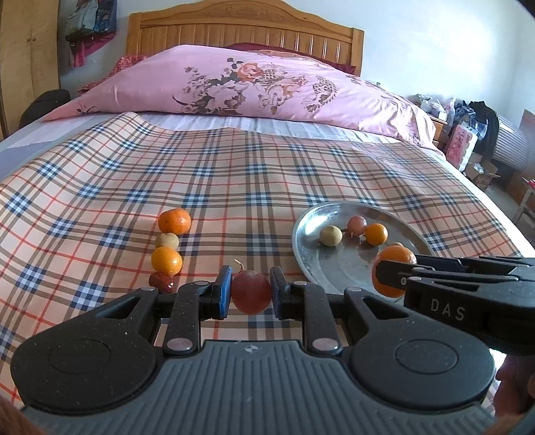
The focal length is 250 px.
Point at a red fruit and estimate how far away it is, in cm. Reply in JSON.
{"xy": [249, 287], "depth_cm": 12.7}
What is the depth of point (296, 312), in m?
0.095
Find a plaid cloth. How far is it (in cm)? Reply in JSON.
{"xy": [79, 212], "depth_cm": 32.7}
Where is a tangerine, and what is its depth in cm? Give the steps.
Pixel: (175, 221)
Opposite edges: (157, 221), (191, 221)
Size in the image = 191 − 157 = 34 px
Real size ≈ 4.4 cm
Distance = focal length × real size ÷ size in the image = 250 × 4.4 ÷ 34 = 32.4 cm
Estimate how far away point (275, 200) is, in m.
0.396
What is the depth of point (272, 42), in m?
1.653
